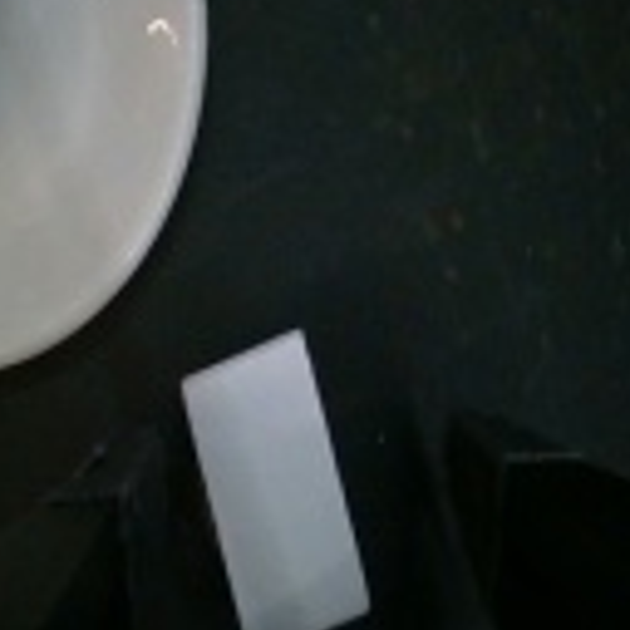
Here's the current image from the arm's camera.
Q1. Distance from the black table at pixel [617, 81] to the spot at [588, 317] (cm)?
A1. From the spot at [588, 317] to the black table at pixel [617, 81] it is 3.9 cm.

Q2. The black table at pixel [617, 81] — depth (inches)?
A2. The z-distance from the camera to the black table at pixel [617, 81] is 6.7 in.

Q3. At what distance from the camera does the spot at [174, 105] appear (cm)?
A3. From where the picture was taken, the spot at [174, 105] is about 15.7 cm away.

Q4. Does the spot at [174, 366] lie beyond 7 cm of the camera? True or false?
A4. true

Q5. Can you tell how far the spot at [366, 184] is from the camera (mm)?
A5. The estimated depth of the spot at [366, 184] from the camera is 165 mm.

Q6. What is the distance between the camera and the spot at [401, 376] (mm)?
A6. From the lens, the spot at [401, 376] is about 162 mm away.

